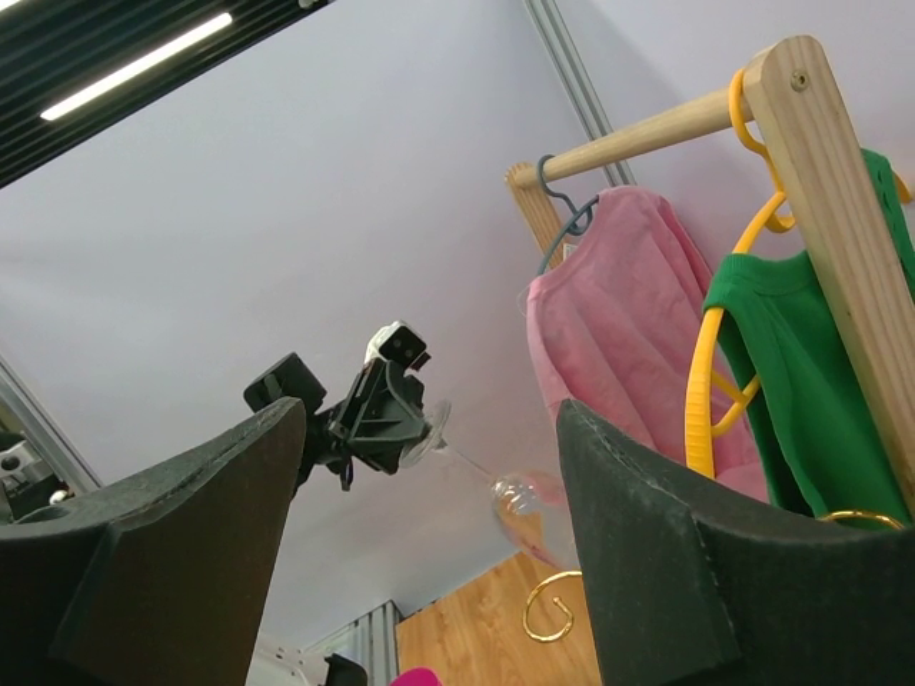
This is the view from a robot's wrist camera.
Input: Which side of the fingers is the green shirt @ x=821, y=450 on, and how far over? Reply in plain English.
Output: It's 259 mm right.
